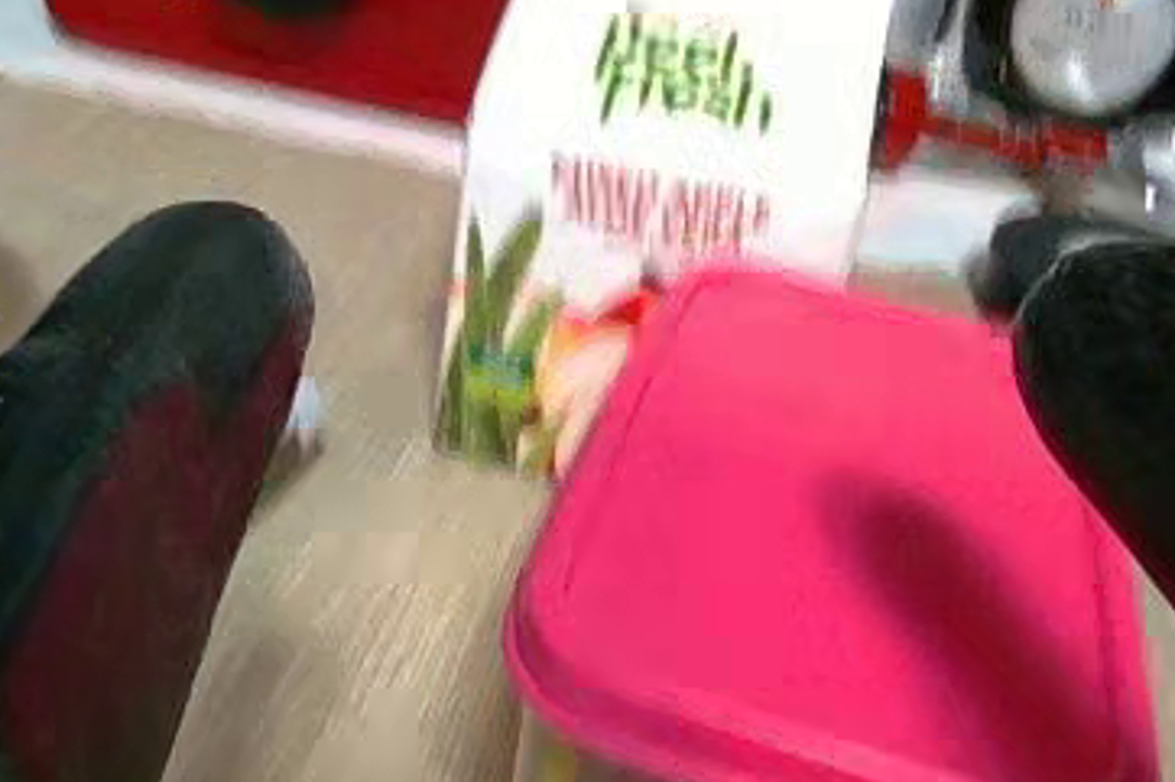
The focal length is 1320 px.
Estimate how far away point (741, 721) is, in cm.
11.3
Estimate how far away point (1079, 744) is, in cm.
11.3
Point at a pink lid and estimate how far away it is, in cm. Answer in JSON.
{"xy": [822, 595], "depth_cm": 12.7}
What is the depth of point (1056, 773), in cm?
11.0
